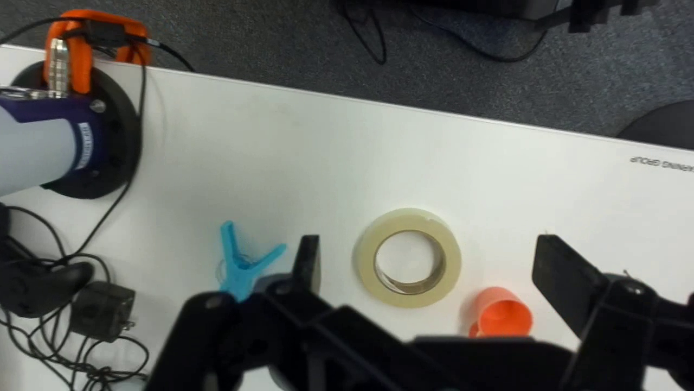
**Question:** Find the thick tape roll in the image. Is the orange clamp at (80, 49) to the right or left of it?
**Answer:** Left.

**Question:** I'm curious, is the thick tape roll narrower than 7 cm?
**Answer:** No.

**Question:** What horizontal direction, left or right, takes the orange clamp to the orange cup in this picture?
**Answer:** Right.

